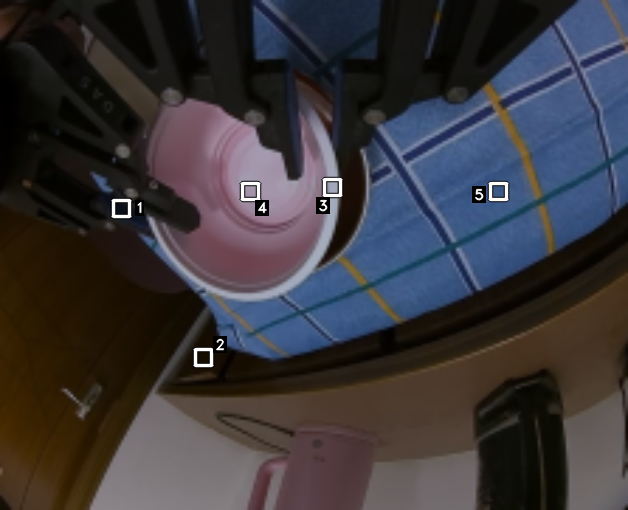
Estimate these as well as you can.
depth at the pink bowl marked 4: 6.7 inches
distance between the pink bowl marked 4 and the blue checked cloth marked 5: 6.7 inches
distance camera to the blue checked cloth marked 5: 6.0 inches
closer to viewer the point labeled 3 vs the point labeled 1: The point labeled 3
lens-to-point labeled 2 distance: 22.3 inches
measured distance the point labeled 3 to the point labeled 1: 4.8 inches
